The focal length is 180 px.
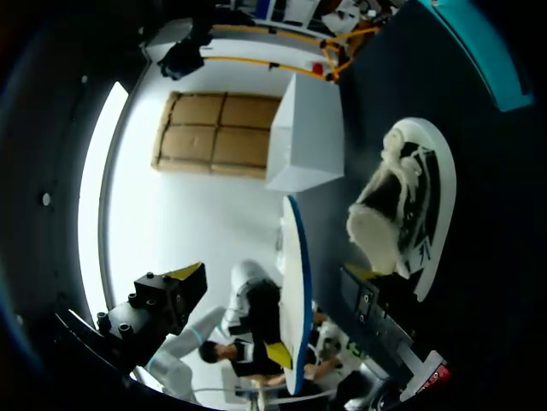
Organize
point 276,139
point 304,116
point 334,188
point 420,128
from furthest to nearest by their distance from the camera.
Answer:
point 276,139
point 334,188
point 304,116
point 420,128

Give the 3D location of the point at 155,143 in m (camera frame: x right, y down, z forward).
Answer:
(-1.095, -0.549, 1.350)

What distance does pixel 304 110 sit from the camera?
1.334 ft

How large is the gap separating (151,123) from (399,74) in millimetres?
2024

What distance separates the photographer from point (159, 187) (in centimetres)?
144.3

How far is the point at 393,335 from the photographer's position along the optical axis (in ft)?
0.144

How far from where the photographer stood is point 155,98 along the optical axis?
1444 millimetres

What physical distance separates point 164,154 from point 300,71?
4.598ft

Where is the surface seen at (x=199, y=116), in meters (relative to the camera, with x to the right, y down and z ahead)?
(-0.685, -0.794, 1.442)

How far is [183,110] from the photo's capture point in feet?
4.669

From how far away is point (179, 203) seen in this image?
148.0cm

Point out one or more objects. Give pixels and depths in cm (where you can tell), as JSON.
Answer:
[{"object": "shoe", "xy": [402, 206], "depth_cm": 13.6}, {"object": "insole", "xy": [295, 283]}]

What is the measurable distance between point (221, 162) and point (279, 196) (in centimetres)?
59.6

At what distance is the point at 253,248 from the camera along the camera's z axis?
1591mm

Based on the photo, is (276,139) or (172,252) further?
(172,252)

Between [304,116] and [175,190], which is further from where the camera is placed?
[175,190]

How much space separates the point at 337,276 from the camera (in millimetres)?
388

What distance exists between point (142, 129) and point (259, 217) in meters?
1.544
